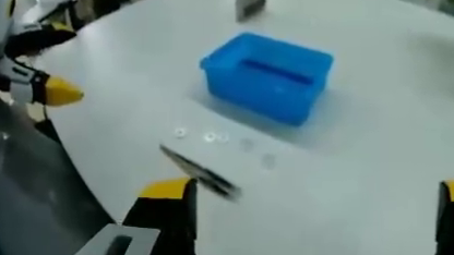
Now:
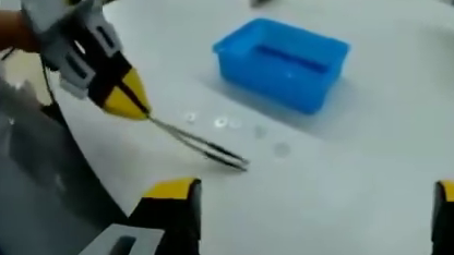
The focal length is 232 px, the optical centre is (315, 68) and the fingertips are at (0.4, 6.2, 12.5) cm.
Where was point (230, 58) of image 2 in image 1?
[218, 73]
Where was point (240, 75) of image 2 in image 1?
[227, 90]
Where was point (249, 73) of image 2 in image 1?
[236, 88]
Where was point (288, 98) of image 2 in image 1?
[275, 111]
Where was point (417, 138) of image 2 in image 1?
[405, 145]
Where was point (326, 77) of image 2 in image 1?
[312, 89]
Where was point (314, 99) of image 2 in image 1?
[301, 111]
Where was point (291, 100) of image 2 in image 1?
[278, 113]
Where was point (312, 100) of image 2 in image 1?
[299, 112]
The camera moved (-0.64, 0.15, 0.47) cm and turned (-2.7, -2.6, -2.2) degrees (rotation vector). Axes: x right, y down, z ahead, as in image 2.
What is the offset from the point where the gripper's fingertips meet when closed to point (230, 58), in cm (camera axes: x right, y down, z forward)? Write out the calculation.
Same point in image 1: (218, 73)
Lens distortion: small
Corrected for the turn = (218, 73) rotated by (2.7, 2.6, 2.2) degrees = (230, 59)
Disparity in y = 59 - 58 = 1 px, too small to triangulate
Estimated depth ≈ 29.7 cm
Right of the camera ≈ -11.4 cm
Down from the camera ≈ -1.4 cm
From the fingertips = (right, down, depth) - fingertips = (-11.4, -1.4, 29.7) - (0.4, 6.2, 12.5) = (-11.8, -7.6, 17.2) cm
Would the fingertips close on that exact spot? no
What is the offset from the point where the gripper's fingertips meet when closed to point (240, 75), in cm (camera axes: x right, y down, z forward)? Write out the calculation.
Same point in image 1: (227, 90)
Lens distortion: small
Corrected for the turn = (227, 90) rotated by (2.7, 2.6, 2.2) degrees = (239, 76)
Disparity in x = 239 - 240 = -1 px, too small to triangulate
Estimated depth ≈ 31.1 cm
Right of the camera ≈ -10.4 cm
Down from the camera ≈ 0.9 cm
From the fingertips = (right, down, depth) - fingertips = (-10.4, 0.9, 31.1) - (0.4, 6.2, 12.5) = (-10.8, -5.3, 18.6) cm
Would the fingertips close on that exact spot? no
